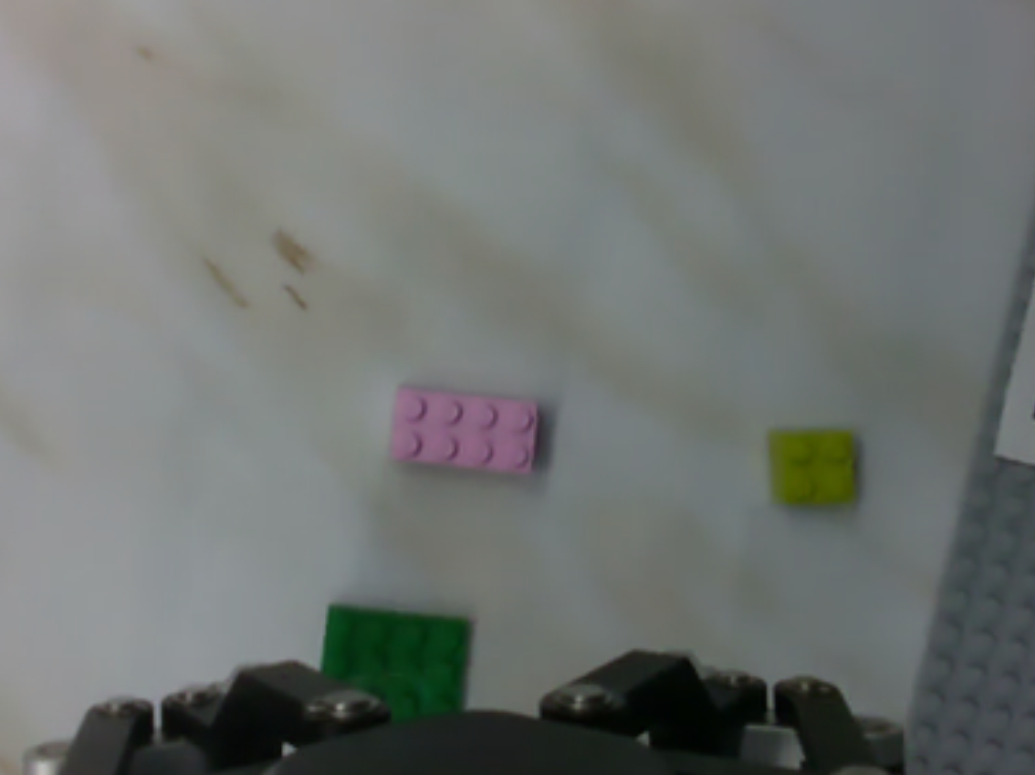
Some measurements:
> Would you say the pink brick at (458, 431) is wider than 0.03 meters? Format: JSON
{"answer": false}
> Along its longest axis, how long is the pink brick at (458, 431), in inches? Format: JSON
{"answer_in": 1.2}
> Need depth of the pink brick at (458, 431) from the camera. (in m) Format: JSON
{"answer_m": 0.275}
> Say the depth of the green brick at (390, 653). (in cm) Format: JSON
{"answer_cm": 28.0}
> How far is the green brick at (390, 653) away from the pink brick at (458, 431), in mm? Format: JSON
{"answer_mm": 53}
